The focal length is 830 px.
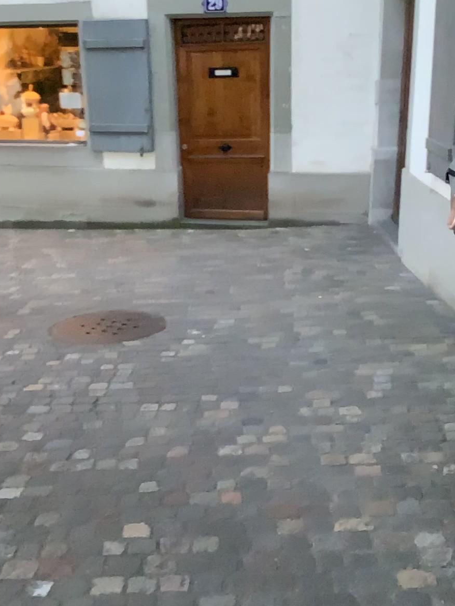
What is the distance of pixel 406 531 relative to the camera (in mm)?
2604

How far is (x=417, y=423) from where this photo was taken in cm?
344

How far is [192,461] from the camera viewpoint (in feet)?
10.5

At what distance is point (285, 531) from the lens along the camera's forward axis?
266cm

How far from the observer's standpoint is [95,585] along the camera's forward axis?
2.41 meters

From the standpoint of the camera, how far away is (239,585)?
238cm

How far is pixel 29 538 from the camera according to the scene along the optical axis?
269cm

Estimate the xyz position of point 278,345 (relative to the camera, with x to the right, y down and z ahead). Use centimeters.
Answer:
(28, 23, 462)

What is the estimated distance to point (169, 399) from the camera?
3881 mm

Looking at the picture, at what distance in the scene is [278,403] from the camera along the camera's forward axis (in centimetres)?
377
